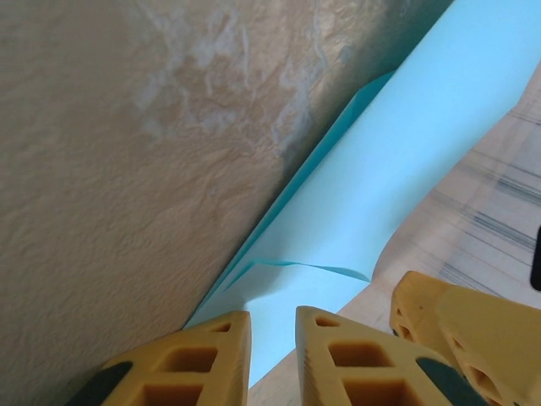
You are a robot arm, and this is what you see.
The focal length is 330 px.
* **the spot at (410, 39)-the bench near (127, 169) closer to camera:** the bench near (127, 169)
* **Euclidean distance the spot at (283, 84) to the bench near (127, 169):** 3.2 centimetres
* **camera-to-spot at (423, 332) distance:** 14.7 centimetres
